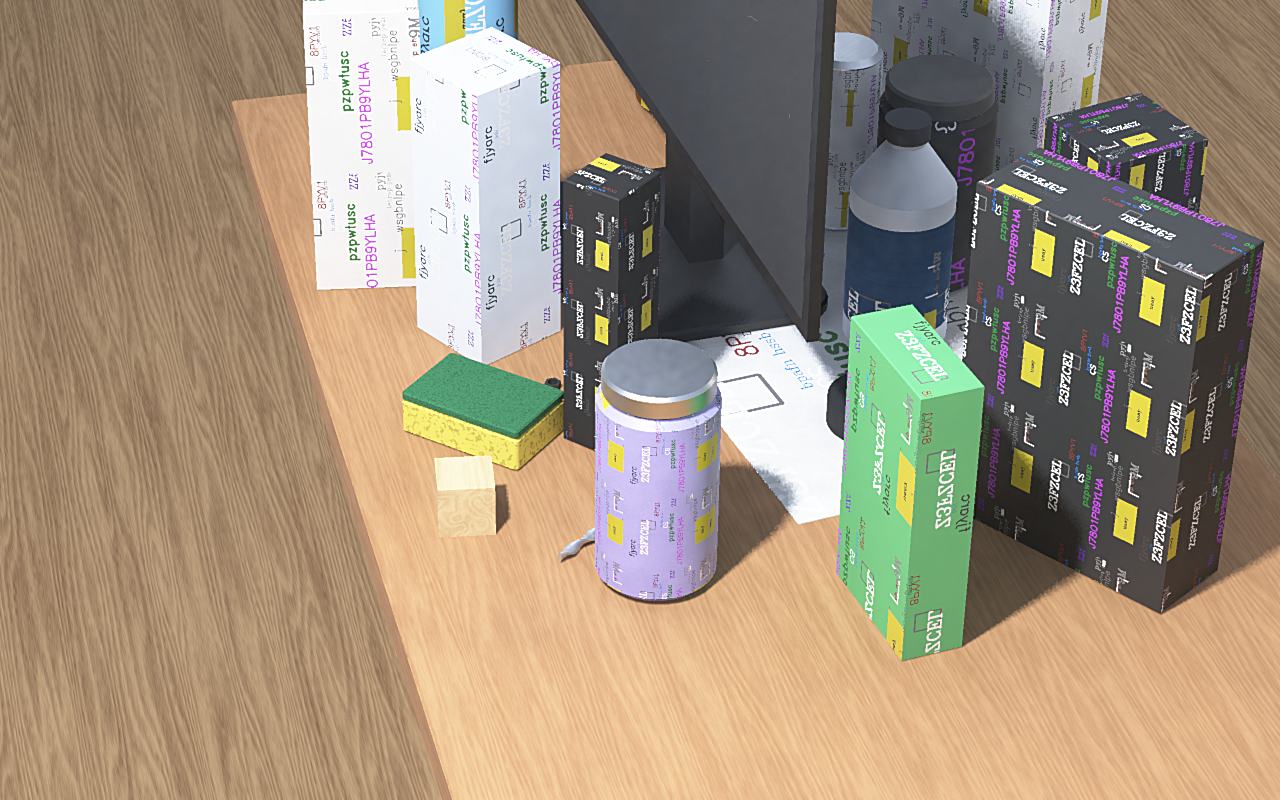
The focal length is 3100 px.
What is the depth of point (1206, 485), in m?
1.801
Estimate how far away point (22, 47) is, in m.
3.875
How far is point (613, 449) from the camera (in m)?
1.775
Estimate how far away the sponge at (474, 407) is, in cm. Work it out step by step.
True span ≈ 9.8 cm
Edge pixels: (410, 385), (555, 436)
Apparent span = √((555 - 410)² + (436 - 385)²) = 154 px
Depth = focal length × true span / apparent span = 3100 × 9.8 / 154 = 197.3 cm
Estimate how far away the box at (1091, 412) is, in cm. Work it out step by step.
True span ≈ 23.8 cm
Edge pixels: (1070, 567), (1124, 183)
Apparent span = √((1124 - 1070)² + (567 - 183)²) = 388 px
Depth = focal length × true span / apparent span = 3100 × 23.8 / 388 = 190.2 cm
